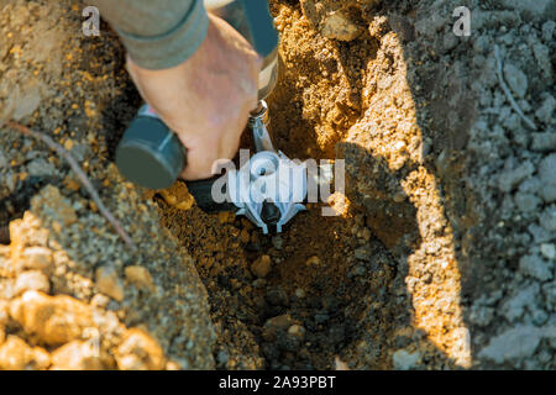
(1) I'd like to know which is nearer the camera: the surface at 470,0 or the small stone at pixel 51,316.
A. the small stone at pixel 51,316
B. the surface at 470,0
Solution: A
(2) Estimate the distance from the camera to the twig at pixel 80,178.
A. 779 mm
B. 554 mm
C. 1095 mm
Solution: B
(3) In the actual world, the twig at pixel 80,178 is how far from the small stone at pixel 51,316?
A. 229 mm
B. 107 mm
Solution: B
